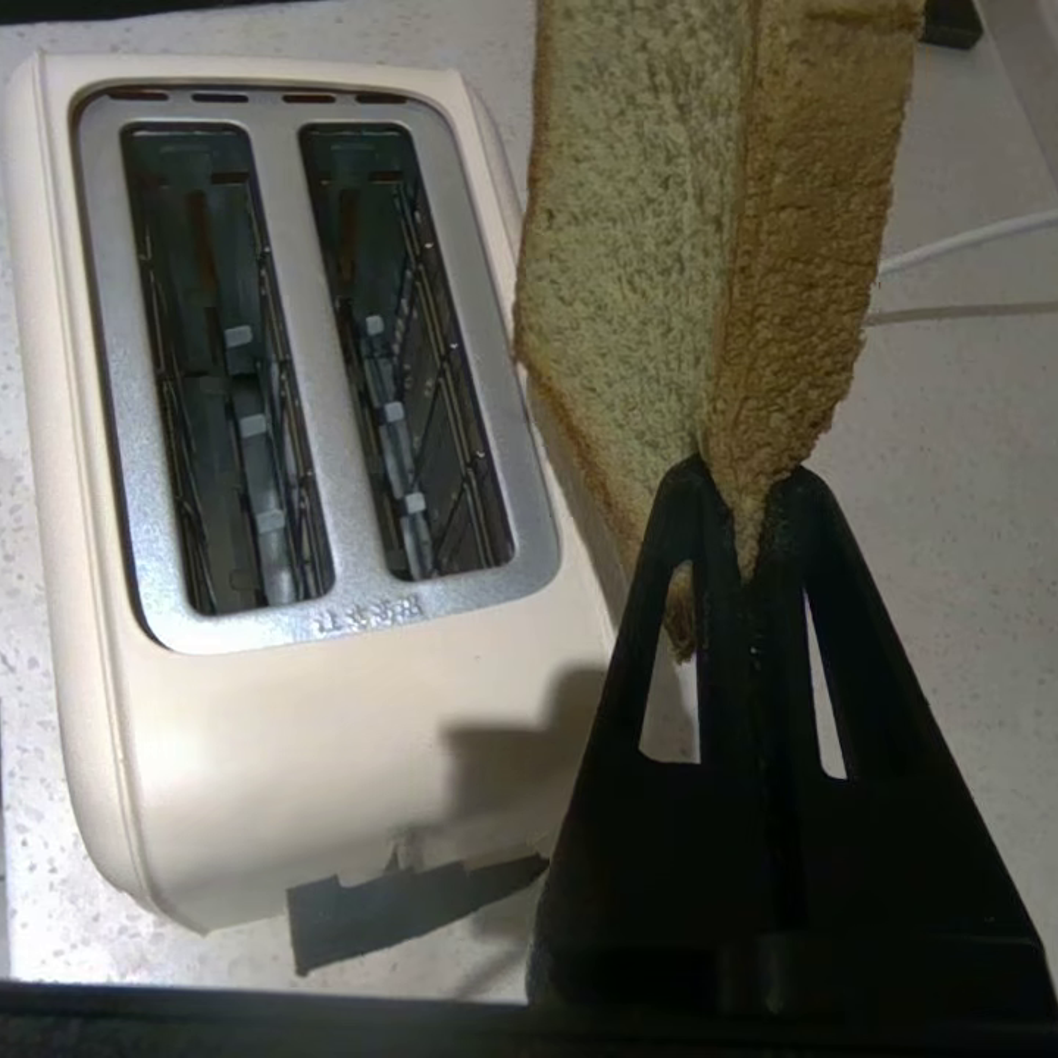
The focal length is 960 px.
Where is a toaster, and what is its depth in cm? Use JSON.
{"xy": [332, 597], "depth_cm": 21.5}
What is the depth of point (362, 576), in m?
0.218
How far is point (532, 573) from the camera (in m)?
0.230
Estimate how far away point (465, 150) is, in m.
0.276
